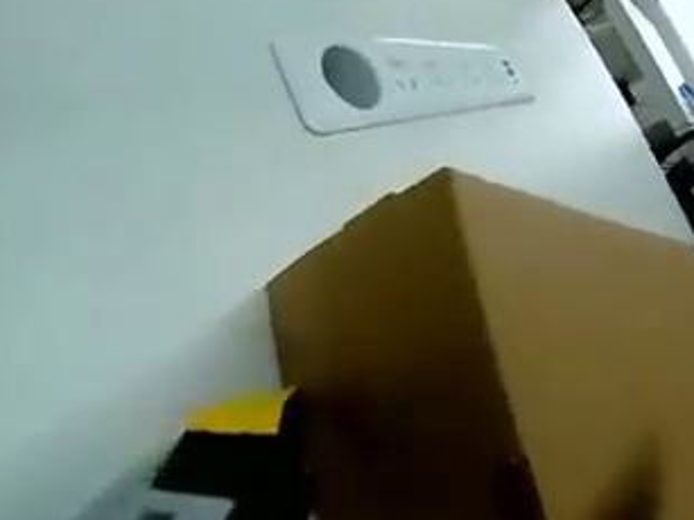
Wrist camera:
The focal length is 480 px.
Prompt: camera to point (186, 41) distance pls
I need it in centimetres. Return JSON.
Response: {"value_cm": 21.1}

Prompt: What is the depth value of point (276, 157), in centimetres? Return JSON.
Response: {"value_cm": 22.5}

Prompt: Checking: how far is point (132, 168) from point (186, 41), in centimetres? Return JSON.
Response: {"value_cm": 7.6}

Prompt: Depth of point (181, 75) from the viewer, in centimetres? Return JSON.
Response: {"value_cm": 20.5}

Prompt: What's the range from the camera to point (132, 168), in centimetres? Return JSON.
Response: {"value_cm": 17.8}

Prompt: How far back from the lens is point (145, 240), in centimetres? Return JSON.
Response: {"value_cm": 17.4}

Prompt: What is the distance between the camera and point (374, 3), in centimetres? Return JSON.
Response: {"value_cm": 32.9}

